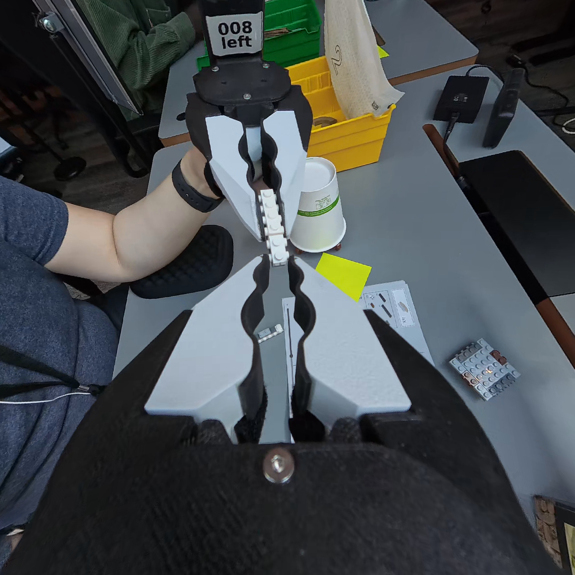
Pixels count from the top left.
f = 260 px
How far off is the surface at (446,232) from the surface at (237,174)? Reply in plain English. Straight-line distance, the surface at (237,174) to the surface at (446,232): 35.6 cm.
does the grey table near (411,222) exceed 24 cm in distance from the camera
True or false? True.
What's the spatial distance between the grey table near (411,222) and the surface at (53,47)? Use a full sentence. The distance from the grey table near (411,222) to the surface at (53,47) is 132.1 cm.
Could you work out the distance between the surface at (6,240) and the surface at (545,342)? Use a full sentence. The real-world distance between the surface at (6,240) and the surface at (545,342) is approximately 66.2 cm.
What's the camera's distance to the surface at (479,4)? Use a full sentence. The surface at (479,4) lies at roughly 201.0 cm from the camera.
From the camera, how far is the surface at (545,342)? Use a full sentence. In this image, the depth of the surface at (545,342) is roughly 31.3 cm.
